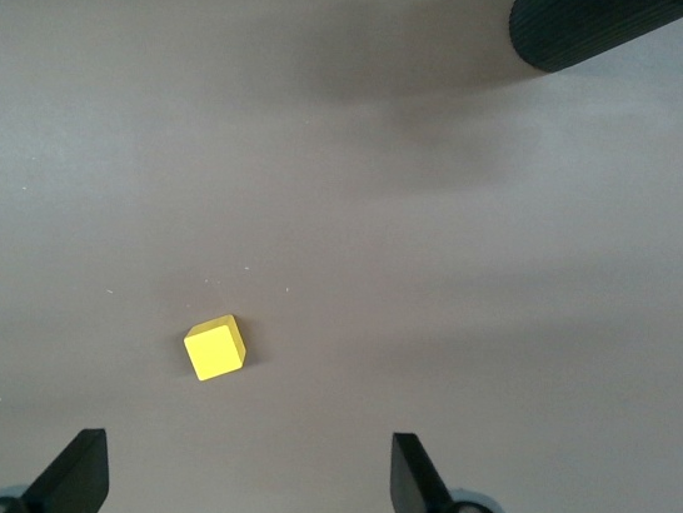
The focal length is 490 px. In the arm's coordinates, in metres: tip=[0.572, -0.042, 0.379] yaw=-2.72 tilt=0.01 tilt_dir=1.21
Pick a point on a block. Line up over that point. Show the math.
Block: at (215, 348)
Where the gripper would land: (276, 278)
Gap right in the picture ≈ -0.061 m
Gap up in the picture ≈ -0.063 m
Picture right, in the arm's axes = (cos(yaw), sin(yaw)) = (cos(-2.72), sin(-2.72)) = (-0.912, -0.409)
Picture up, in the arm's axes = (-sin(yaw), cos(yaw)) = (0.409, -0.912)
Move = gap right · picture right + gap up · picture up = -0.061 · (-0.912, -0.409) + (-0.063) · (0.409, -0.912) = (0.030, 0.082) m
Target = tip + move = (0.572, -0.042) + (0.030, 0.082) = (0.602, 0.040) m
Distance to move = √(0.030² + 0.082²) = 0.087 m
Lined up already (within 0.02 m)? 0.087 ≥ 0.02, so no
